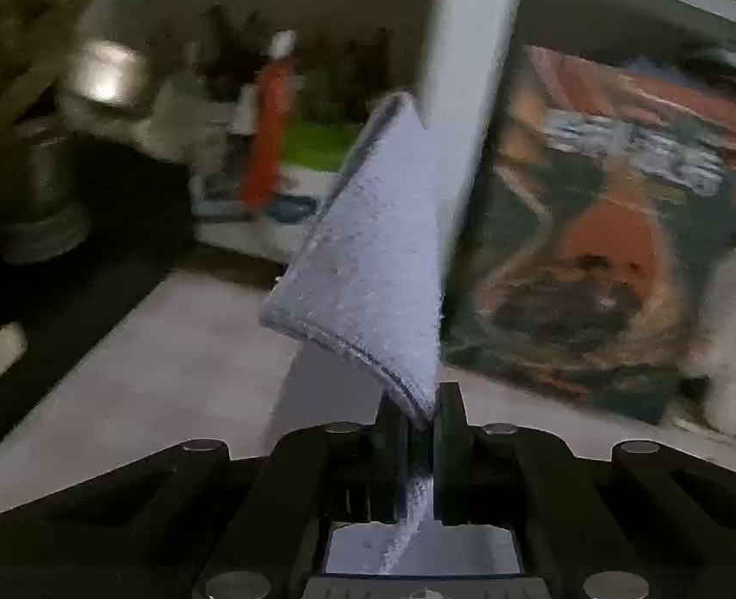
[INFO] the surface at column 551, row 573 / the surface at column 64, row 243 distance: 399 mm.
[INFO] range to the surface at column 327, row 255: 129 mm.
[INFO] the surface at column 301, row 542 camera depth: 72 mm.
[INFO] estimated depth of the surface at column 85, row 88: 472 mm.
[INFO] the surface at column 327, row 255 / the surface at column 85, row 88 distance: 440 mm.
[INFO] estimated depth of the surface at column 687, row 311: 401 mm.
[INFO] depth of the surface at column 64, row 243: 391 mm.
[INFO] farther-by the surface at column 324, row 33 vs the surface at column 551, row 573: 578 mm.
